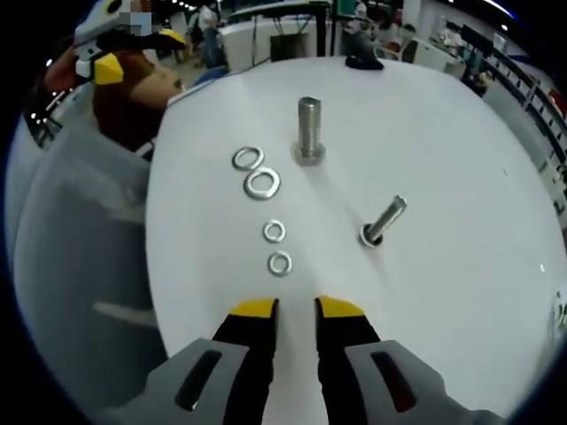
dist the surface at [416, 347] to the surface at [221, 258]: 0.184 m.
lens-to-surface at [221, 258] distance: 0.147 m.
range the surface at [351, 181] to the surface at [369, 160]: 0.040 m.
